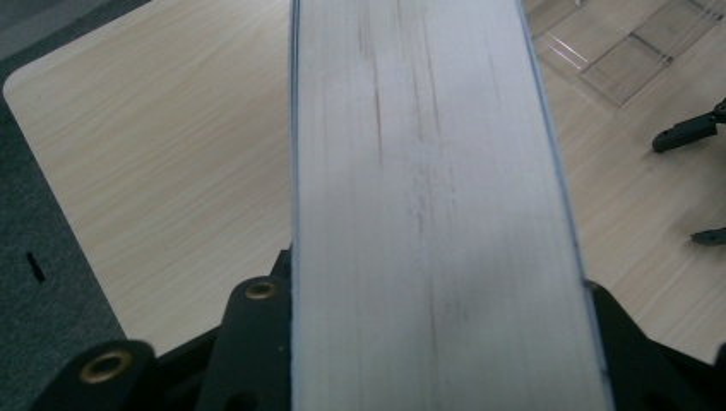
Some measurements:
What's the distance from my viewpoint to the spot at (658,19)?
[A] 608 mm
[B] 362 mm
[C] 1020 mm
B
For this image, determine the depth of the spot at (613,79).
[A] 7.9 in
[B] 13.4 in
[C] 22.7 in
B
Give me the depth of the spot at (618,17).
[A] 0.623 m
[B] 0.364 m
B
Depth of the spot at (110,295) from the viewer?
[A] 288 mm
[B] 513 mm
A
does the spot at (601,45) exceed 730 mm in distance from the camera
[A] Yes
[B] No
B
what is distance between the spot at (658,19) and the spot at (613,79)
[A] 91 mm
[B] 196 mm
A
